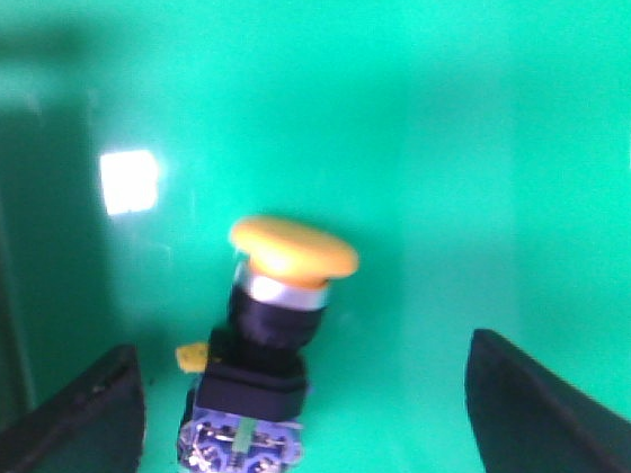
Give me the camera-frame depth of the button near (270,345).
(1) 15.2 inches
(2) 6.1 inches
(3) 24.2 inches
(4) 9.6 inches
(2) 6.1 inches
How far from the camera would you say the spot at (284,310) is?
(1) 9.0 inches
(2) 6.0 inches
(2) 6.0 inches
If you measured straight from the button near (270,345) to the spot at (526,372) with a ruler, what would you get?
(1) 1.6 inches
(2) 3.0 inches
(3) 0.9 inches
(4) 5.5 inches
(2) 3.0 inches
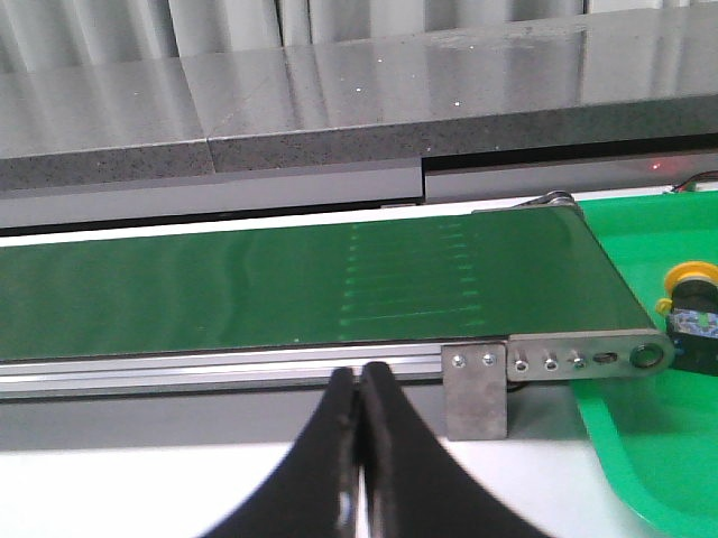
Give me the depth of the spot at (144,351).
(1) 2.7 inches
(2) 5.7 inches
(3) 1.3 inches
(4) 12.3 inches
(4) 12.3 inches
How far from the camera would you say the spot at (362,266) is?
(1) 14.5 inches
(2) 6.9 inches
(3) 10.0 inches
(1) 14.5 inches
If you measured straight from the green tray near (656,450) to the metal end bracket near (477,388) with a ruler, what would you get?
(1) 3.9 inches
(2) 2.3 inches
(1) 3.9 inches
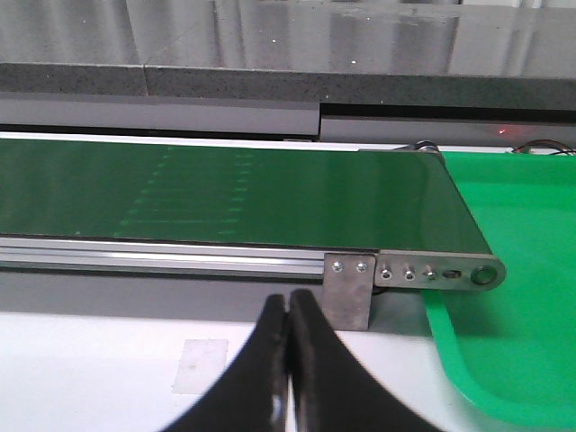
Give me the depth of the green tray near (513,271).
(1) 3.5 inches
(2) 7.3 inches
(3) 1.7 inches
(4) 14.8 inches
(4) 14.8 inches
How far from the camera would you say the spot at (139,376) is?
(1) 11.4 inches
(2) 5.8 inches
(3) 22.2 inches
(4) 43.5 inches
(1) 11.4 inches
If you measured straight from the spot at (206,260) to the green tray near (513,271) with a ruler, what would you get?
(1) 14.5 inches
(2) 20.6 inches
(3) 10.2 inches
(3) 10.2 inches
